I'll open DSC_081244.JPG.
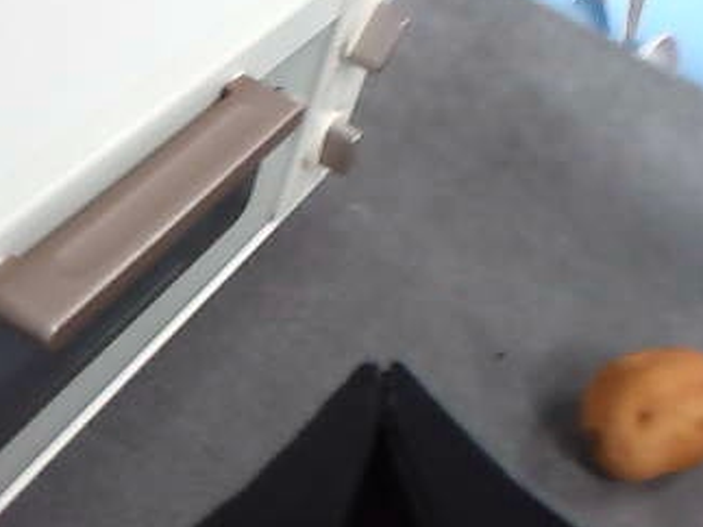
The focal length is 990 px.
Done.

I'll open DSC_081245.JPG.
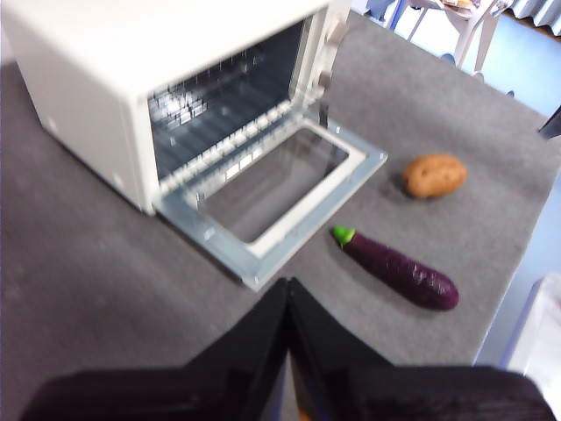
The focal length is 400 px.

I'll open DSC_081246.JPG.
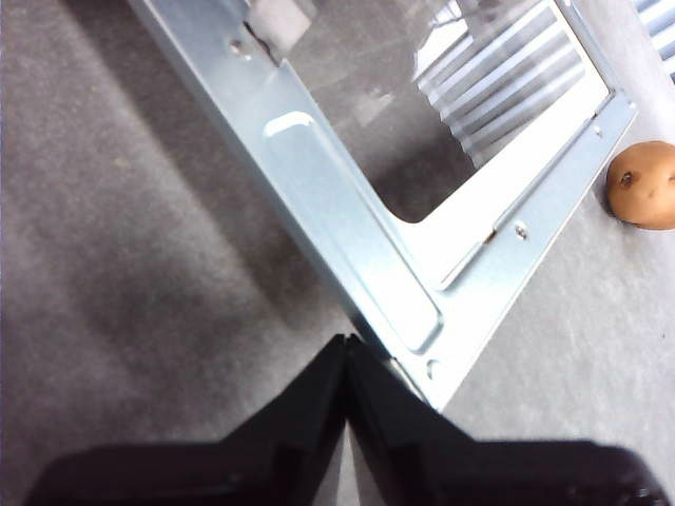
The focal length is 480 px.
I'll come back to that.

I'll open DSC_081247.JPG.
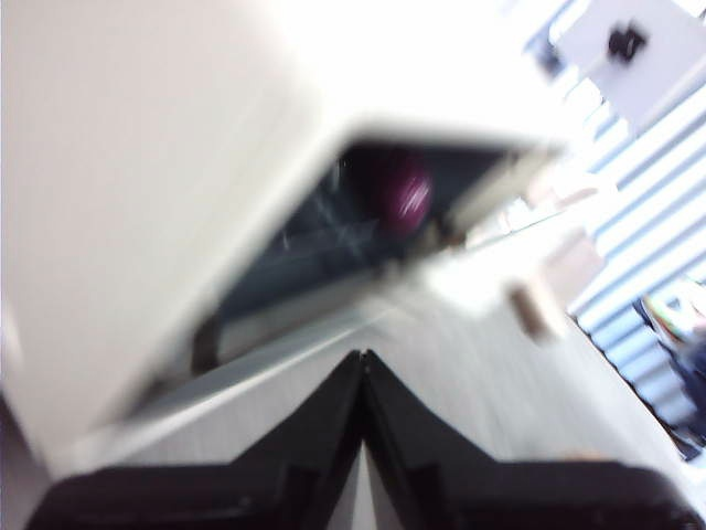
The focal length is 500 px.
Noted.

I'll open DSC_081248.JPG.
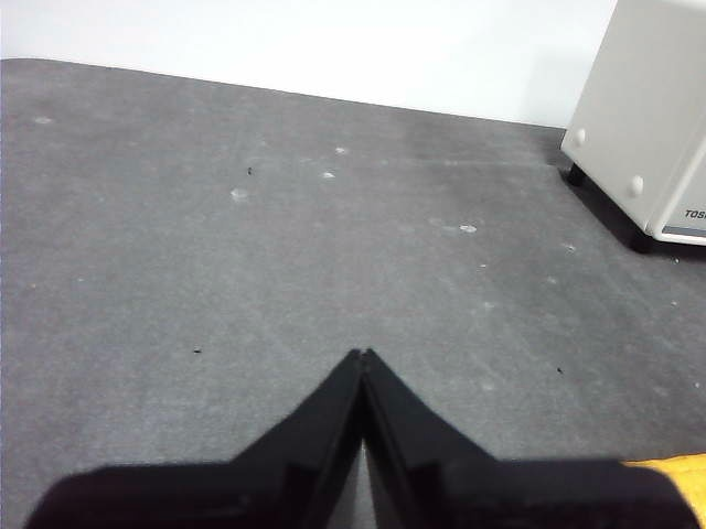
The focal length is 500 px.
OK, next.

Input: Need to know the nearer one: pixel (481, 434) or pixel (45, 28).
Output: Pixel (481, 434).
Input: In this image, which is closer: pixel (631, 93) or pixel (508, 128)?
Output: Pixel (631, 93).
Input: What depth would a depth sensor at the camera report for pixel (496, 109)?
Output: Around 75.5 centimeters.
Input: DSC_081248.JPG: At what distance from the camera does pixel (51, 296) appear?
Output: Around 29.9 centimeters.
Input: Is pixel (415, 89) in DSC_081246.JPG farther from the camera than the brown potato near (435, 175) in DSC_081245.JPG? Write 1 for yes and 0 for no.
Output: 0
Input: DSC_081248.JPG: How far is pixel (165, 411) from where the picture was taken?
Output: Around 24.5 centimeters.
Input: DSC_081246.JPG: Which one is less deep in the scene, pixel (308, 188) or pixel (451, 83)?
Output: Pixel (308, 188).
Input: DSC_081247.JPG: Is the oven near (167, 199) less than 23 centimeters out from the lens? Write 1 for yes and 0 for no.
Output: 1
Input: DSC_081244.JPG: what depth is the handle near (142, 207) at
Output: Around 30.5 centimeters.
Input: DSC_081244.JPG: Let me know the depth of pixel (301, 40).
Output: Around 39.7 centimeters.
